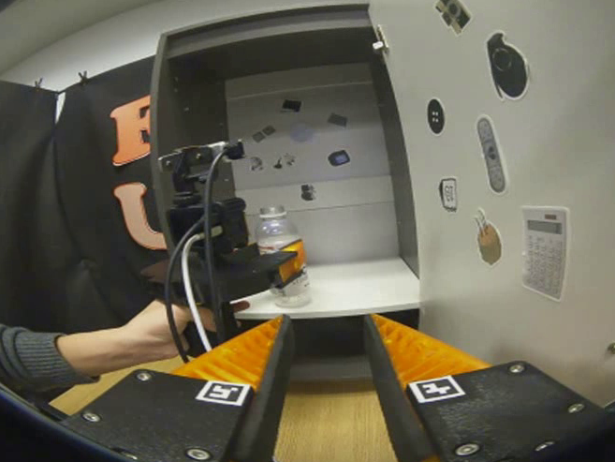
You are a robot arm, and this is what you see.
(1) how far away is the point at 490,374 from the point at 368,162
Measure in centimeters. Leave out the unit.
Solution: 70.0
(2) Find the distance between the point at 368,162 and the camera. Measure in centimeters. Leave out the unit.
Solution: 70.9
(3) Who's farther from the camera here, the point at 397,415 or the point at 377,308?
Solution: point at 377,308
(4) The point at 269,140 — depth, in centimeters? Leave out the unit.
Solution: 70.9
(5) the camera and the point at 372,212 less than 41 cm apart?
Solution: no
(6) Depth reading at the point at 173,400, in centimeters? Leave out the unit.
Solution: 6.2
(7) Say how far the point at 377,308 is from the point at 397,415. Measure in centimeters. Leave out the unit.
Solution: 41.8
